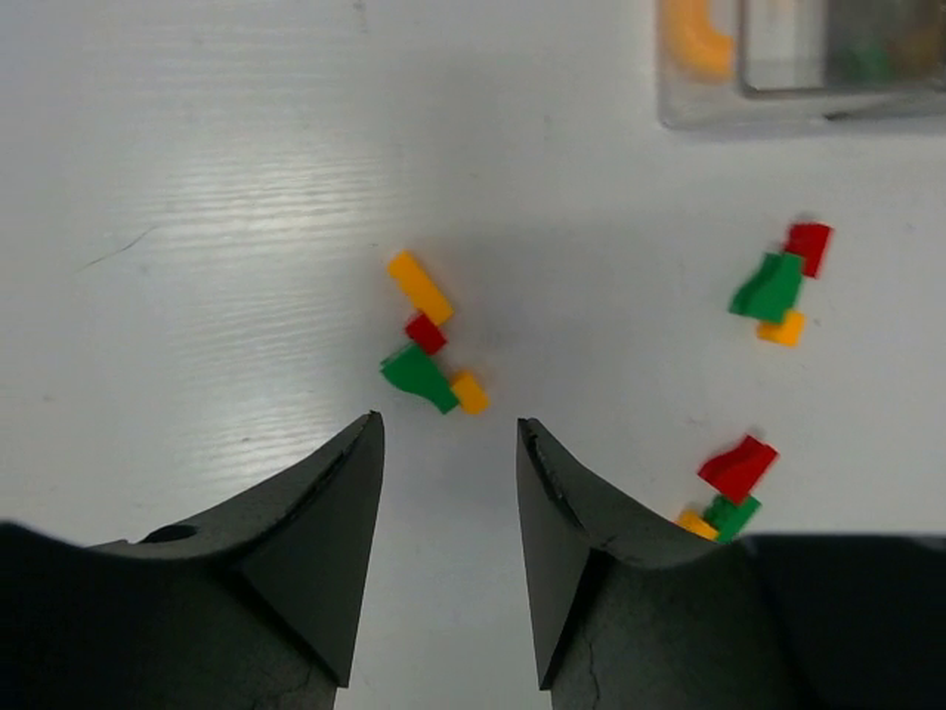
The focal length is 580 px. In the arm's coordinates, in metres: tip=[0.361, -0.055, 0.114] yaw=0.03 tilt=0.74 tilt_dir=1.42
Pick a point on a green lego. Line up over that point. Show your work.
Green lego: at (408, 369)
Going straight down, the gripper lands at: (423, 367)
Error right in the picture: about -0.006 m
Error up in the picture: about -0.001 m
Picture right, in the arm's axes = (cos(yaw), sin(yaw)) = (cos(0.03), sin(0.03)) = (1.000, 0.030)
Picture up, in the arm's axes = (-sin(yaw), cos(yaw)) = (-0.030, 1.000)
Move = error right * picture right + error up * picture up = -0.006 * (1.000, 0.030) + (-0.001) * (-0.030, 1.000) = (-0.006, -0.001) m
New position = tip + move = (0.361, -0.055) + (-0.006, -0.001) = (0.355, -0.056) m
Length of the move = sqrt((-0.006)^2 + (-0.001)^2) = 0.006 m
Lined up to begin with (within 0.02 m)? 0.006 < 0.02, so yes
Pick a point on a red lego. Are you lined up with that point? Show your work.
Red lego: at (422, 332)
Going straight down, the gripper lands at: (423, 367)
Error right in the picture: about -0.001 m
Error up in the picture: about 0.014 m
Picture right, in the arm's axes = (cos(yaw), sin(yaw)) = (cos(0.03), sin(0.03)) = (1.000, 0.030)
Picture up, in the arm's axes = (-sin(yaw), cos(yaw)) = (-0.030, 1.000)
Move = error right * picture right + error up * picture up = -0.001 * (1.000, 0.030) + 0.014 * (-0.030, 1.000) = (-0.001, 0.014) m
New position = tip + move = (0.361, -0.055) + (-0.001, 0.014) = (0.360, -0.041) m
Length of the move = sqrt((-0.001)^2 + 0.014^2) = 0.014 m
Lined up (within 0.02 m)? 0.014 < 0.02, so yes
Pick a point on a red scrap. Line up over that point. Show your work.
Red scrap: at (809, 237)
Going straight down, the gripper lands at: (423, 367)
Error right in the picture: about 0.174 m
Error up in the picture: about 0.055 m
Picture right, in the arm's axes = (cos(yaw), sin(yaw)) = (cos(0.03), sin(0.03)) = (1.000, 0.030)
Picture up, in the arm's axes = (-sin(yaw), cos(yaw)) = (-0.030, 1.000)
Move = error right * picture right + error up * picture up = 0.174 * (1.000, 0.030) + 0.055 * (-0.030, 1.000) = (0.172, 0.060) m
New position = tip + move = (0.361, -0.055) + (0.172, 0.060) = (0.533, 0.005) m
Length of the move = sqrt(0.172^2 + 0.060^2) = 0.182 m
Lined up to begin with (within 0.02 m)? 0.182 >= 0.02, so no
